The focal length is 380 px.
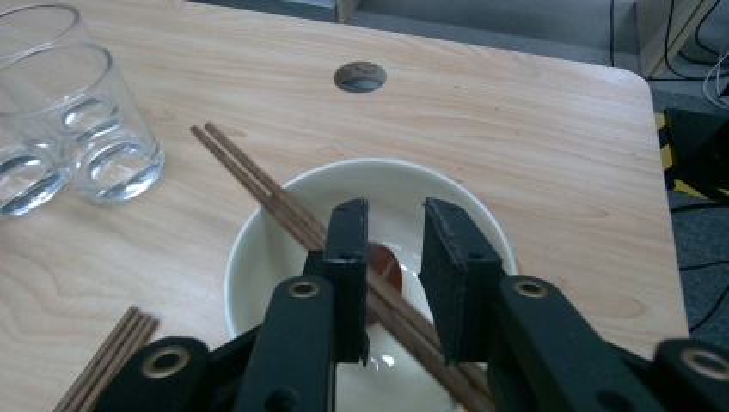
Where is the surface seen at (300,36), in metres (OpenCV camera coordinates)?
(-0.066, -0.178, 0.392)

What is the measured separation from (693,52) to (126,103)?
182.3cm

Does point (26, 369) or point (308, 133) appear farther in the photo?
point (308, 133)

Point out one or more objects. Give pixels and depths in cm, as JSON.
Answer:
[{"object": "brown spoon", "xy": [391, 268], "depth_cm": 20.2}, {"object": "white bowl", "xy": [241, 258], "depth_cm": 16.2}]

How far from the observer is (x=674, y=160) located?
41.01 inches

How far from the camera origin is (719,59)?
1.303 m

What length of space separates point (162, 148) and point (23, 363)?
0.166 metres

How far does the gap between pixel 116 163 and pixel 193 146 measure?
0.063 meters

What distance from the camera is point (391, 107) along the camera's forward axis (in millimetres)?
320

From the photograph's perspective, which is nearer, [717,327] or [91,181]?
[91,181]

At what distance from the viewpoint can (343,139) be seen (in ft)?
0.979

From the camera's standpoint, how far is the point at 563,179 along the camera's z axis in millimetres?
267

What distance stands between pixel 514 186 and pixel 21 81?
334mm

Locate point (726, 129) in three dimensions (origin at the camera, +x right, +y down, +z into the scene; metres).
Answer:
(0.993, -0.209, 1.016)

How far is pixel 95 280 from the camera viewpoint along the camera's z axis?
9.11 inches

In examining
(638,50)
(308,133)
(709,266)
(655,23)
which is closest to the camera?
(308,133)

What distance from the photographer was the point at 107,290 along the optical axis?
8.94 inches

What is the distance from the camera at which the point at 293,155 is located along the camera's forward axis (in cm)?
29.0
